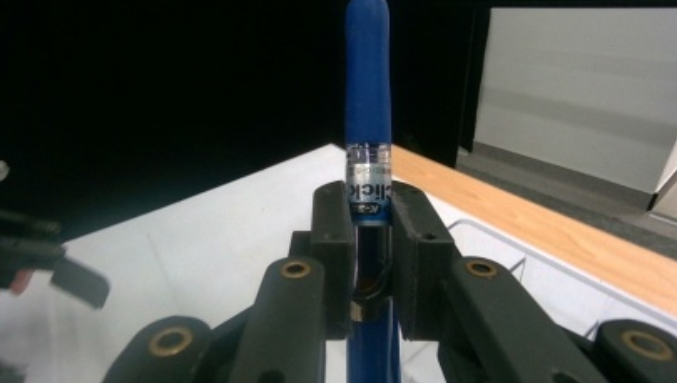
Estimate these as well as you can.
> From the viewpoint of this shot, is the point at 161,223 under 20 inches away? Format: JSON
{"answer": true}
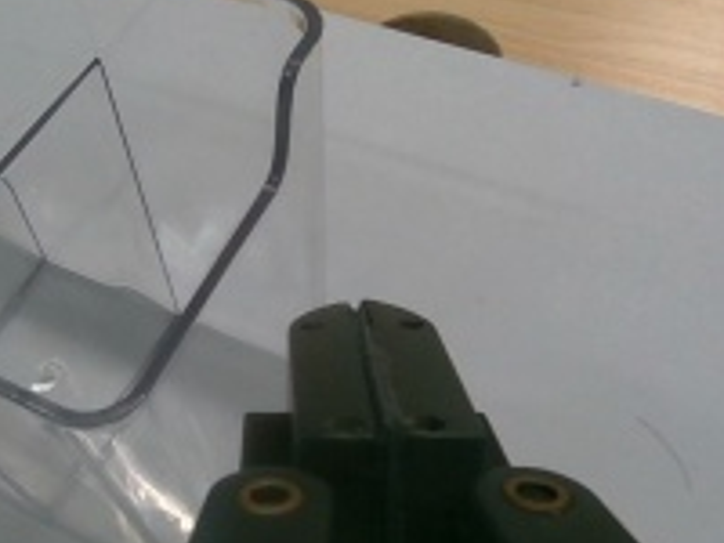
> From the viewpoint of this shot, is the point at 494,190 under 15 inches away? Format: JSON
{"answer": true}
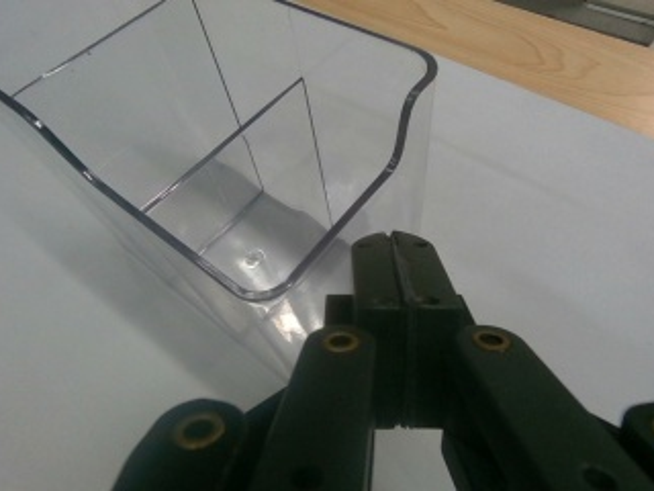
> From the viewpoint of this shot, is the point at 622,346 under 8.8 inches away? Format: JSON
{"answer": true}
